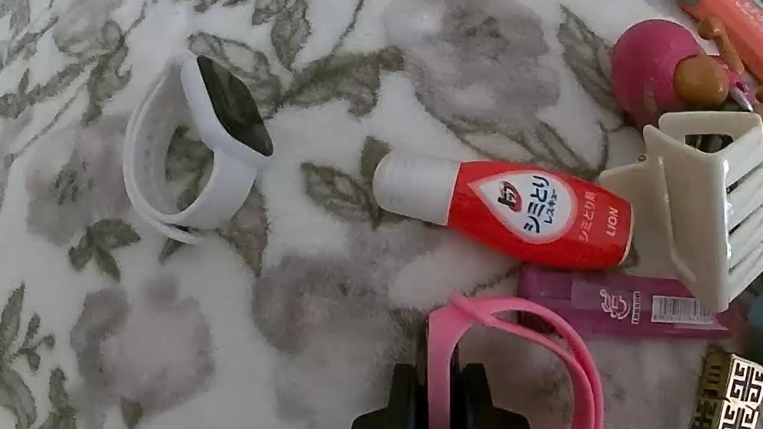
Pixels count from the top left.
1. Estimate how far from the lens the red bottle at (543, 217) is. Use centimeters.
12 cm
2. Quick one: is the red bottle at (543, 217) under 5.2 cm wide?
yes
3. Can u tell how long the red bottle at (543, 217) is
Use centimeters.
7 cm
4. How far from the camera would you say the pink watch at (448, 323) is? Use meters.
0.11 m
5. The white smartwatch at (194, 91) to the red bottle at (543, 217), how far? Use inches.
4 in
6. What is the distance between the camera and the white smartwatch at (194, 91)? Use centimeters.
11 cm
